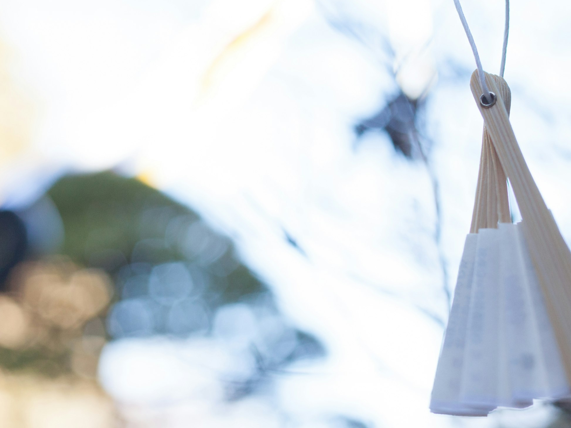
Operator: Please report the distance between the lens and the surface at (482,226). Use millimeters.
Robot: 228
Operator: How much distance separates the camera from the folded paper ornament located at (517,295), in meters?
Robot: 0.206
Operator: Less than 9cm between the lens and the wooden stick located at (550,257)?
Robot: Nope
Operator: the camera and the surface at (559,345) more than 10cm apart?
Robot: Yep
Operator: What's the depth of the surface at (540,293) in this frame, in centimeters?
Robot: 20.3
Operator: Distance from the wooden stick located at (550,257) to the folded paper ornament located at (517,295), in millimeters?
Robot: 12
